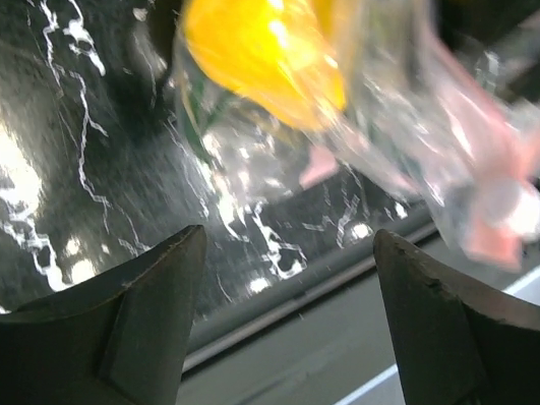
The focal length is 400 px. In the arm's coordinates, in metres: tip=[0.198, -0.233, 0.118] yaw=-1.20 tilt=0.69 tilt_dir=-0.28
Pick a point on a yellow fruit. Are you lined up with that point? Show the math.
Yellow fruit: at (265, 18)
Where the gripper would land if it went straight down: (209, 163)
Error right in the image ≈ 0.000 m
Error up in the image ≈ 0.078 m
Image right, in the arm's axes = (cos(yaw), sin(yaw)) = (cos(-1.20), sin(-1.20)) = (0.362, -0.932)
Image up, in the arm's axes = (-sin(yaw), cos(yaw)) = (0.932, 0.362)
Move = error right × image right + error up × image up = 0.000 × (0.362, -0.932) + 0.078 × (0.932, 0.362) = (0.073, 0.028) m
Goal = tip + move = (0.198, -0.233) + (0.073, 0.028) = (0.271, -0.205) m
Distance to move = √(0.073² + 0.028²) = 0.078 m
Lined up (within 0.02 m)? 0.078 ≥ 0.02, so no
